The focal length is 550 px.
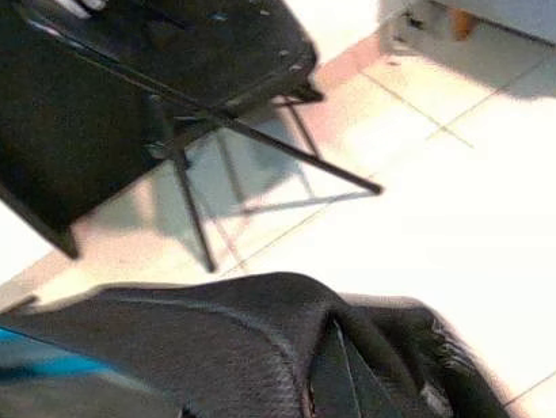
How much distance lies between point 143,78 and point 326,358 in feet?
2.881

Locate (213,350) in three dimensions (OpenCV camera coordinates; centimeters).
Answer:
(-1.0, 2.2, 8.4)

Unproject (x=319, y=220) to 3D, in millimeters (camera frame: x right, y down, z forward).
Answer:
(86, 24, 1192)

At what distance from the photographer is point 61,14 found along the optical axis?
880 millimetres

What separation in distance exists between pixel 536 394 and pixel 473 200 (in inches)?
14.40

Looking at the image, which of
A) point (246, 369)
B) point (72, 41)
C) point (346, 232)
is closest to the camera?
point (246, 369)

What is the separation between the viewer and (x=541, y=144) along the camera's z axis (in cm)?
110.0

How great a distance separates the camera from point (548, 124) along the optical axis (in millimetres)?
1121

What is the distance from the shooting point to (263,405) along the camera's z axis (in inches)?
2.87

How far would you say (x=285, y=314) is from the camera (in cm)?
9.3

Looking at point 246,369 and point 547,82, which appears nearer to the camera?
point 246,369

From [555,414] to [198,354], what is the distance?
0.936 m

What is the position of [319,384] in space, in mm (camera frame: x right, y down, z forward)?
(6, 25, 80)

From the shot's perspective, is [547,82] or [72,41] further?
[547,82]

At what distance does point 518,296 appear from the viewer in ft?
3.141

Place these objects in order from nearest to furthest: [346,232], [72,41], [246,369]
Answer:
[246,369]
[72,41]
[346,232]

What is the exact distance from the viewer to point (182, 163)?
1025 millimetres

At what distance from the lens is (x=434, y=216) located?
1095 mm

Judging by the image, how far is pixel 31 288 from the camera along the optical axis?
1.426 metres

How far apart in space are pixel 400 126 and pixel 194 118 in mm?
507

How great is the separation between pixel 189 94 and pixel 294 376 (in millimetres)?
979

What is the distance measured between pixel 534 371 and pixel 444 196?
1.191 ft
